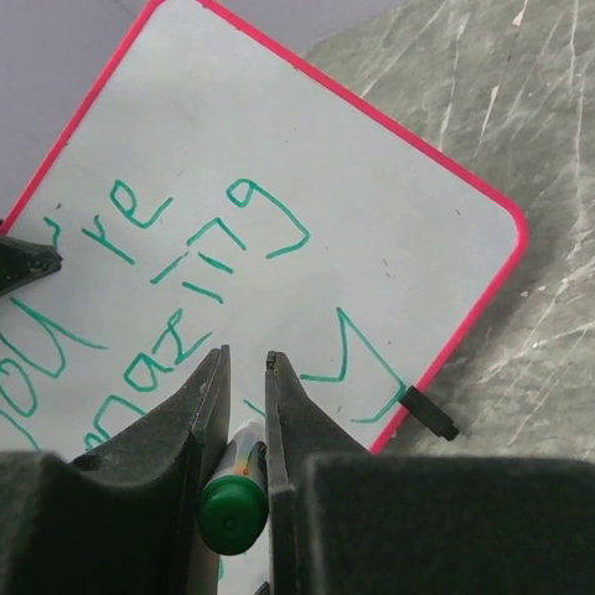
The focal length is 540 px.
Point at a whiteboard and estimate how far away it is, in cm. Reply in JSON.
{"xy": [262, 223], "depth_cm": 33.5}
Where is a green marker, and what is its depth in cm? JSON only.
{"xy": [232, 511], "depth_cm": 8.5}
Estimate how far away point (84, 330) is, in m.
0.345
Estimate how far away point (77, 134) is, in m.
0.342
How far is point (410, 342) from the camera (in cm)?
32.7
